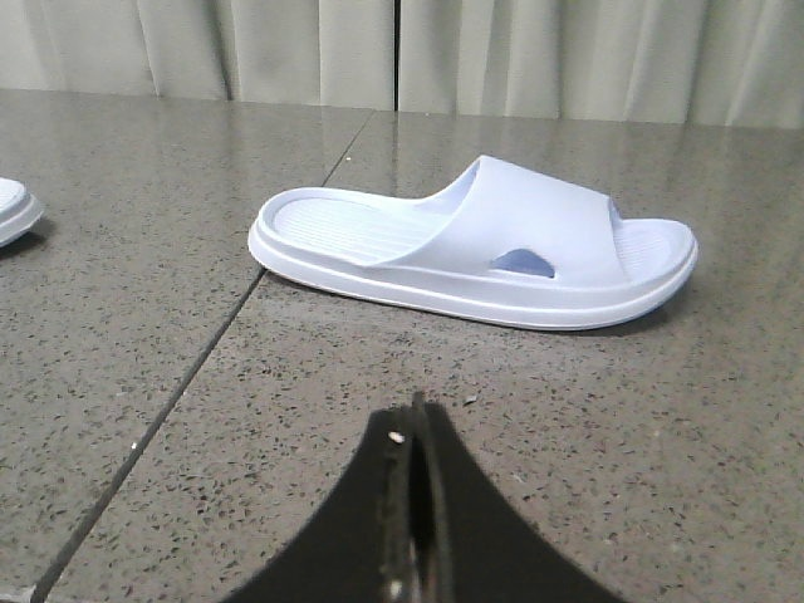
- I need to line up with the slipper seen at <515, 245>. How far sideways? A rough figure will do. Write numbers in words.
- Five centimetres to the right
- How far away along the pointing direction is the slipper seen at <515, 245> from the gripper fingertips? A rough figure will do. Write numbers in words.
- Nineteen centimetres
